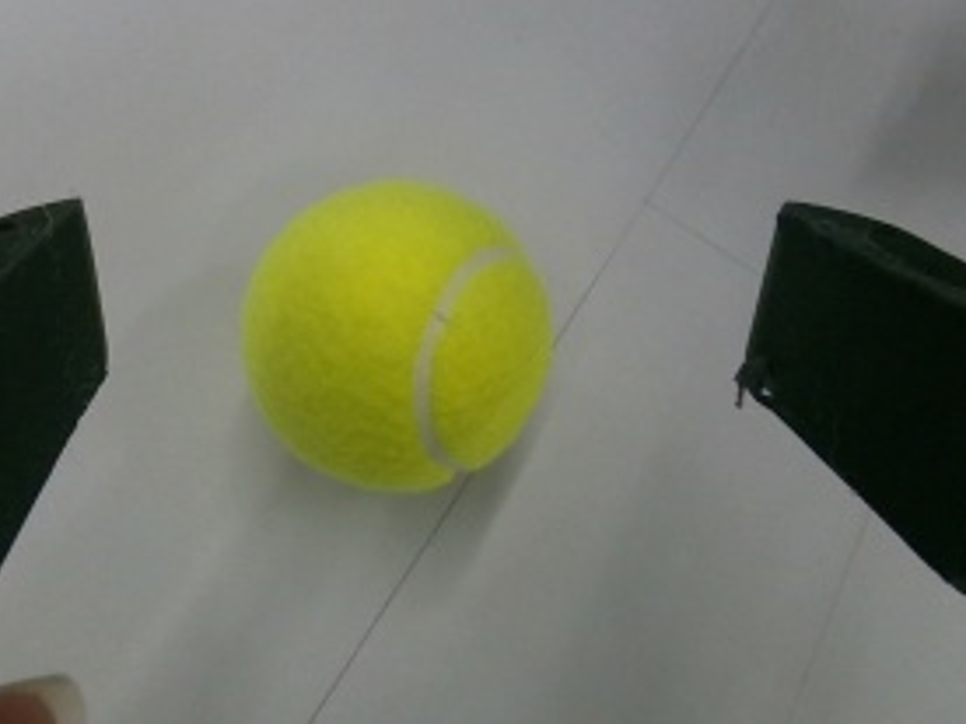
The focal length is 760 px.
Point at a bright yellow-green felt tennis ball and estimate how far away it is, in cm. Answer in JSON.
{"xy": [397, 306], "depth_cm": 13.6}
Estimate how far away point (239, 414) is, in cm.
18.9
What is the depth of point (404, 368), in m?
0.14
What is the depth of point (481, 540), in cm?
18.4
